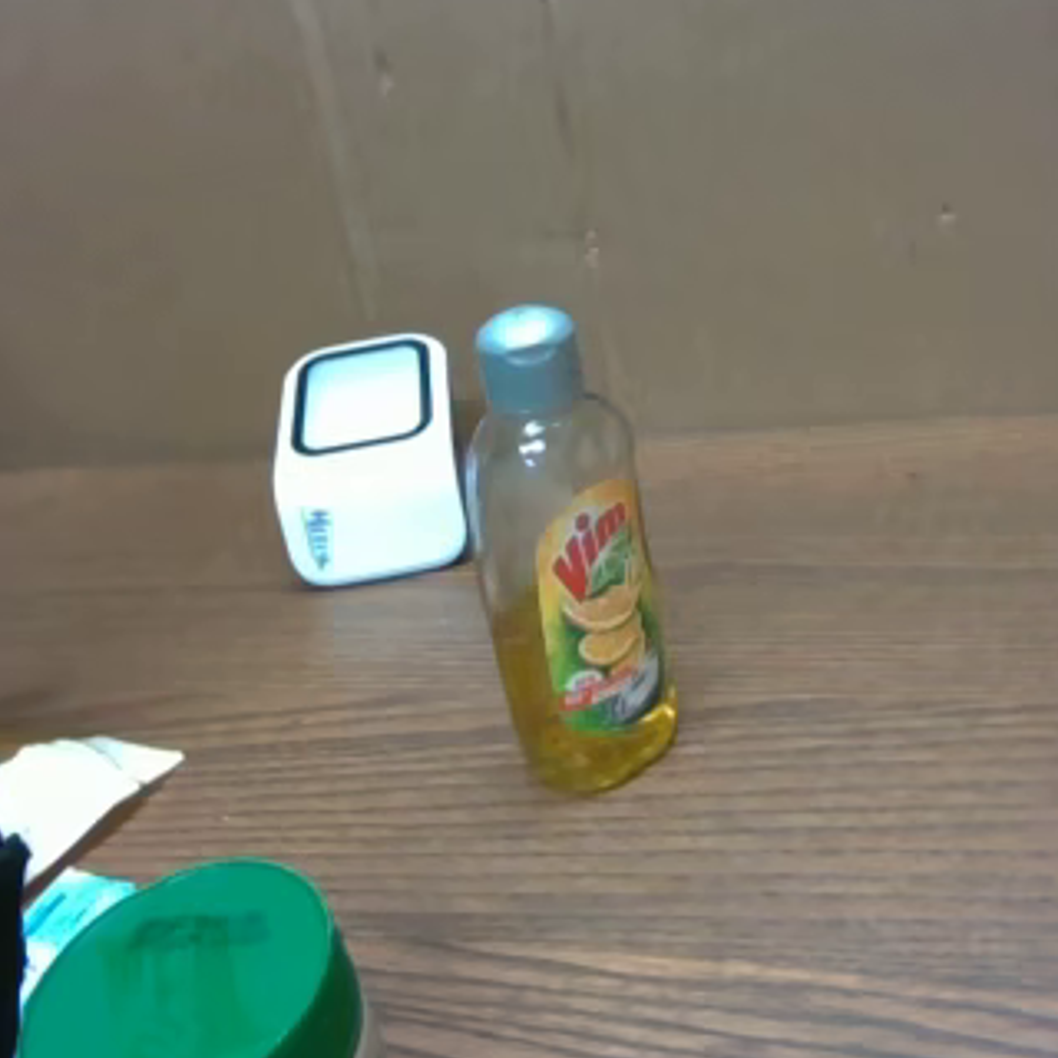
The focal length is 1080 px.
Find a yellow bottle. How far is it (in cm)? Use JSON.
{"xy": [550, 457], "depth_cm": 33.0}
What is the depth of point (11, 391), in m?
0.753
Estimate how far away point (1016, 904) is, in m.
0.301
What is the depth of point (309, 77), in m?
0.599
